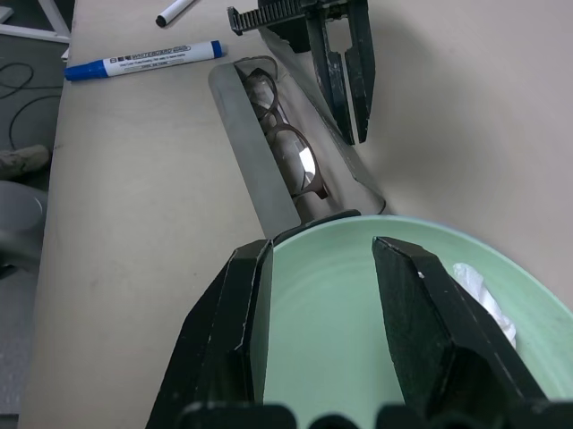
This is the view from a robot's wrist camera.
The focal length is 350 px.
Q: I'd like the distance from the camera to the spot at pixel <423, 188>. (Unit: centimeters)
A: 21.5
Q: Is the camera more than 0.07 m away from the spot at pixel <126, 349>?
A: yes
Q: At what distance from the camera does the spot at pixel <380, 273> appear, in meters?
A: 0.099
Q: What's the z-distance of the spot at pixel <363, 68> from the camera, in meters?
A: 0.190
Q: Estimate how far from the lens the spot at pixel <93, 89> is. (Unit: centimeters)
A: 24.9
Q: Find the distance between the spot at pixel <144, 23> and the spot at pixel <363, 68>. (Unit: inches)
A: 8.0
